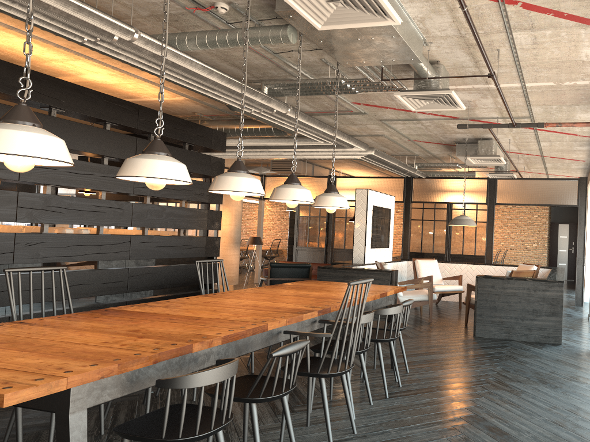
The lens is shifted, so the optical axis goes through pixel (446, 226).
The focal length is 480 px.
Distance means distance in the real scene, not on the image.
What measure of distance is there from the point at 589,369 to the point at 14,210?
5762mm

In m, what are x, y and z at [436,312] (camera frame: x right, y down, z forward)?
(-0.18, 1.54, 8.52)

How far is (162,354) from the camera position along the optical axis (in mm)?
1990

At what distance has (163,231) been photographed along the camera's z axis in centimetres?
676

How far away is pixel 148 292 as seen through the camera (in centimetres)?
595

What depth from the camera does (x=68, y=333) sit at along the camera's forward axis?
2.25 metres

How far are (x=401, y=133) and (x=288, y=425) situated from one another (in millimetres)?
6235

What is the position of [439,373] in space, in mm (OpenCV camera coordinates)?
(-70, 1435, 4642)

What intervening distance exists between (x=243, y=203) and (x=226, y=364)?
675 inches

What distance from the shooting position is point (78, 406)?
66.8 inches

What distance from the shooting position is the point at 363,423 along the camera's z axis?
334 cm

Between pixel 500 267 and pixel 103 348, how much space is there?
8277mm

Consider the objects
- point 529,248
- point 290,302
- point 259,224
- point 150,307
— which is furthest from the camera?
point 529,248

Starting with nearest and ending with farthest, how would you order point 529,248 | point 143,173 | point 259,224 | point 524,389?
point 143,173 < point 524,389 < point 259,224 < point 529,248

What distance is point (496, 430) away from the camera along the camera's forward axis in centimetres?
331

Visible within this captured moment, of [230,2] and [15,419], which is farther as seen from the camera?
[230,2]

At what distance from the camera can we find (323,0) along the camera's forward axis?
9.53ft

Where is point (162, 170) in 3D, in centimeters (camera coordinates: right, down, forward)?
(-147, -29, 248)

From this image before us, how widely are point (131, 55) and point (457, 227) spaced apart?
8627 millimetres

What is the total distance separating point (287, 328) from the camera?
9.73 ft

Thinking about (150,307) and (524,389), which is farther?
(524,389)

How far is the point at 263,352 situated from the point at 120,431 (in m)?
3.32

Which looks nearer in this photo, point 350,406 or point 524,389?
point 350,406
